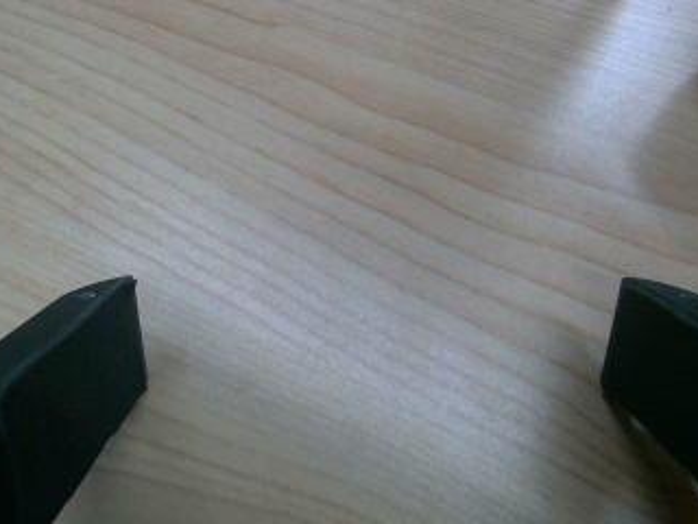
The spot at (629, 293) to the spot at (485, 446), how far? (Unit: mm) roughly 38 millimetres
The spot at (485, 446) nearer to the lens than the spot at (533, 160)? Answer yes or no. yes
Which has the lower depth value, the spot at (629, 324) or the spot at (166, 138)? the spot at (629, 324)
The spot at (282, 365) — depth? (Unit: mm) roughly 97 millimetres
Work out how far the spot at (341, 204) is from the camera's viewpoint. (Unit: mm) roughly 115 millimetres
